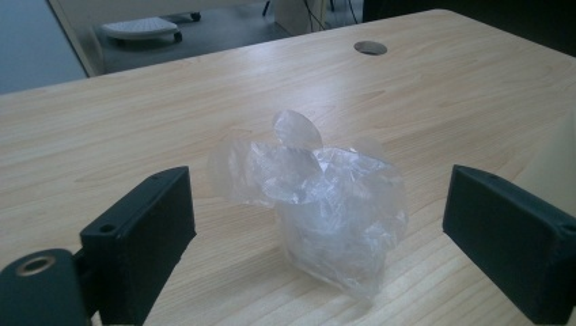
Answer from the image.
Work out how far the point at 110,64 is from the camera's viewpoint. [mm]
About 1565 mm.
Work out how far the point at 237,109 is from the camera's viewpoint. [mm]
About 320 mm.
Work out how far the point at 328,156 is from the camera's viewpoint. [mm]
About 170 mm.
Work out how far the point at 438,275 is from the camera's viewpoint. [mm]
About 195 mm.
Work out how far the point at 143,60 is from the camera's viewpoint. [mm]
About 1599 mm.
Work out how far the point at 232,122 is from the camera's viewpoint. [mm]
About 303 mm.
